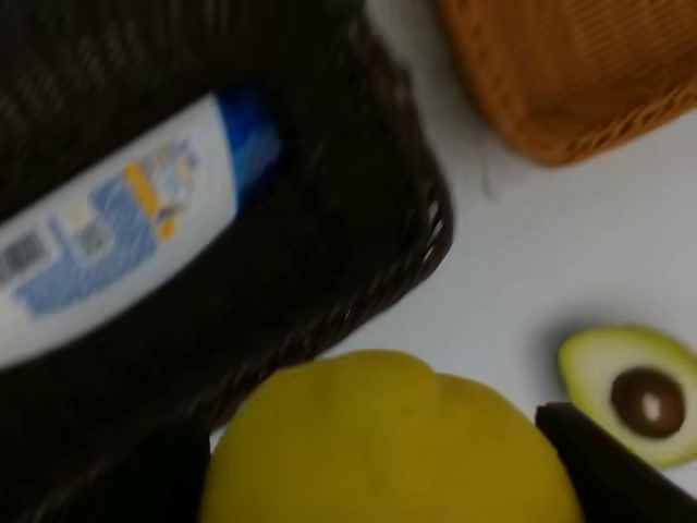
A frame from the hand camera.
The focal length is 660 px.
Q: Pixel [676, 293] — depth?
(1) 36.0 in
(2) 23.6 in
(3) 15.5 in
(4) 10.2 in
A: (3)
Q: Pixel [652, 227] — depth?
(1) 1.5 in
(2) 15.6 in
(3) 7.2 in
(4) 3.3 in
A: (2)
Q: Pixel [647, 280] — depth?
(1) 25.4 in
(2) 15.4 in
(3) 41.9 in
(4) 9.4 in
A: (2)
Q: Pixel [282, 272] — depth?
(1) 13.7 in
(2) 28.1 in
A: (1)
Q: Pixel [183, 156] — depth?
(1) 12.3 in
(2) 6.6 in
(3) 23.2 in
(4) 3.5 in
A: (1)
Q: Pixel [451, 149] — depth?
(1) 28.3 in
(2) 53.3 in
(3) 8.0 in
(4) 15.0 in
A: (4)
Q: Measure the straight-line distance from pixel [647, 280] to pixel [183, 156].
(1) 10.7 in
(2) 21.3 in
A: (1)
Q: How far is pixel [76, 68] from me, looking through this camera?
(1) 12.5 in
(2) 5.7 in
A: (1)
